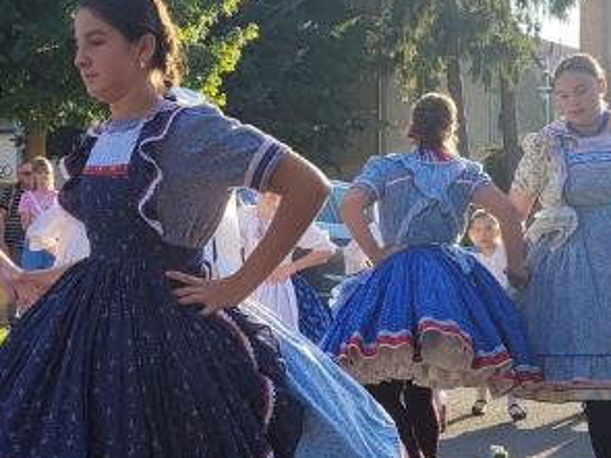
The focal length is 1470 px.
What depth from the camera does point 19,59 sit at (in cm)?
1843

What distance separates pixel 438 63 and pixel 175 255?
3488 cm

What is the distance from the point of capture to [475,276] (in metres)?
6.08

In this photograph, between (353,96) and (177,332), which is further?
(353,96)

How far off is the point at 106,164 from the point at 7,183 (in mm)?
14984

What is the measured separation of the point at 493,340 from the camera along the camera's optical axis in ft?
19.3

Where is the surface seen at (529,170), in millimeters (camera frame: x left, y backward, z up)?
(-942, -6318, 243)

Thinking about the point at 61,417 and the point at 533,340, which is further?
the point at 533,340

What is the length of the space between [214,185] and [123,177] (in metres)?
0.20

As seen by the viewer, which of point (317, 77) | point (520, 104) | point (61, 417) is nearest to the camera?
point (61, 417)

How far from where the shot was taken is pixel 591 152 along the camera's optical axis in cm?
615

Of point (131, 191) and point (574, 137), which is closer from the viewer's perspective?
point (131, 191)

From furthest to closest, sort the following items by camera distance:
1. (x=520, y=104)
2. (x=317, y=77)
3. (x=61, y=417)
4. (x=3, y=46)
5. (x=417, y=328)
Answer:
(x=520, y=104), (x=317, y=77), (x=3, y=46), (x=417, y=328), (x=61, y=417)

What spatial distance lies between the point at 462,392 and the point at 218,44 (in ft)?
38.7

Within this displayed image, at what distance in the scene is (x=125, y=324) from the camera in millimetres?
3124

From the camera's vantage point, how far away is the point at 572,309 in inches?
232

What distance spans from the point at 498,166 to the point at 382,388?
33.8 m

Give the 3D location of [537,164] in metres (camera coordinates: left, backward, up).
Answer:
(-0.97, -6.29, 0.27)

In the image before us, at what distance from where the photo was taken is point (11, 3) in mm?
18277

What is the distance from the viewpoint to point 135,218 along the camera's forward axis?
322cm

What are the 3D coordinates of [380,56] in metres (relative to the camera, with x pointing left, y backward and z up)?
(-1.92, -38.68, 4.46)

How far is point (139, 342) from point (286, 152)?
0.53m

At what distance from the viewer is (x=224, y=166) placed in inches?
127
